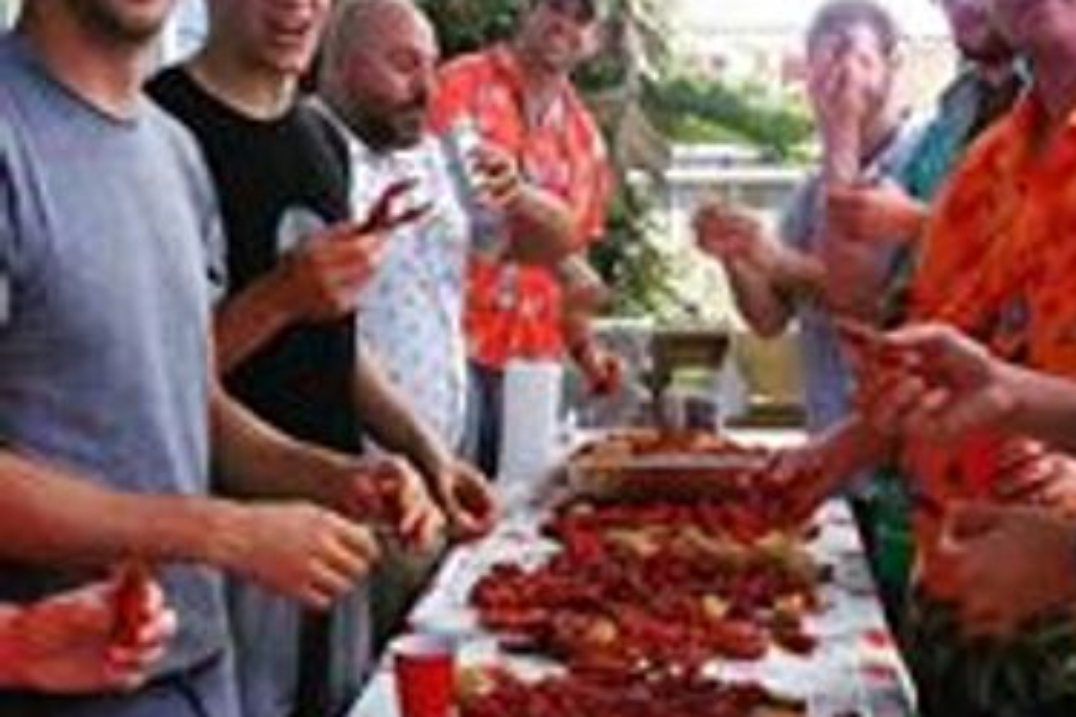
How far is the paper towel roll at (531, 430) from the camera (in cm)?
380.3
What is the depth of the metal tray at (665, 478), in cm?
347.9
